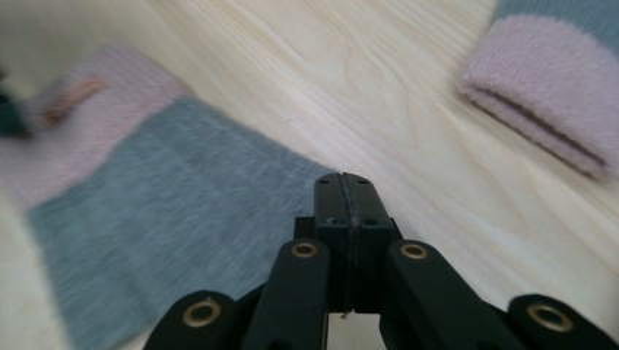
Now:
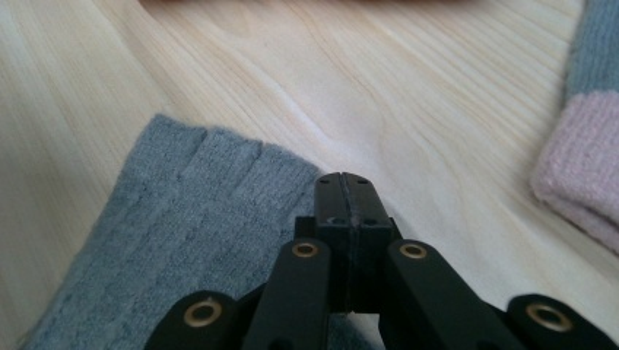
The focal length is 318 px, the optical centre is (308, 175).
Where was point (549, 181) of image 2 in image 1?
[466, 76]
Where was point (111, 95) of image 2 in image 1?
[137, 37]
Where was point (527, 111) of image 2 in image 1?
[463, 38]
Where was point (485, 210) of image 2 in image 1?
[424, 107]
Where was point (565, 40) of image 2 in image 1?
out of view
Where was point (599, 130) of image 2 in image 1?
[506, 40]
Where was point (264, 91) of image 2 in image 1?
[256, 30]
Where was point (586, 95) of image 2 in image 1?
[503, 19]
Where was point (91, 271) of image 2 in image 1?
[129, 154]
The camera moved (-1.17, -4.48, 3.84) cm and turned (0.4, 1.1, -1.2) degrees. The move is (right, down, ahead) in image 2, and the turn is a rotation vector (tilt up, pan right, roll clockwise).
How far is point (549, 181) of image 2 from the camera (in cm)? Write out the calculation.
Match in image 1: (466, 76)
Lens distortion: small
Without the rotation = (466, 76) rotated by (-0.4, -1.1, 1.2) degrees = (460, 83)
Parallax in y = 83 − 181 = -98 px
Pixels from centre = 83 − 175 = -92 px
Depth = (focal length × move down − pixels from centre × move ahead) ÷ parallax = (318 × (-4.48) − (-92) × 3.84) ÷ (-98) = (-1424.64 − (-353.28)) ÷ (-98) = -1071.36 ÷ (-98) = 10.9 cm
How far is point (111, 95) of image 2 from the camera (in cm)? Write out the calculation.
Match in image 1: (137, 37)
Lens distortion: small
Without the rotation = (137, 37) rotated by (-0.4, -1.1, 1.2) degrees = (133, 35)
Parallax in y = 35 − 95 = -60 px
Pixels from centre = 35 − 175 = -140 px
Depth = (focal length × move down − pixels from centre × move ahead) ÷ parallax = (318 × (-4.48) − (-140) × 3.84) ÷ (-60) = (-1424.64 − (-537.6)) ÷ (-60) = -887.04 ÷ (-60) = 14.8 cm
